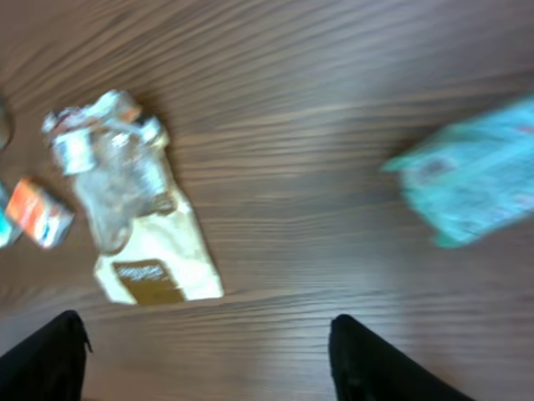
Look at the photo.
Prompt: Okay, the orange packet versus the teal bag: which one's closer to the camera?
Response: The teal bag.

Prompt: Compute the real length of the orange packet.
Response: 7.9 cm.

